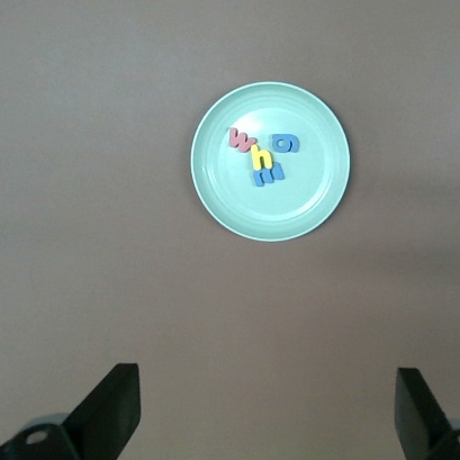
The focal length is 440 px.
Moving straight along its axis, the tool tip reaches the level of the plate at column 271, row 152 after 41 centimeters.
The vertical component of the plate at column 271, row 152's offset from the gripper axis, in the wrist image, is 12 centimeters up.
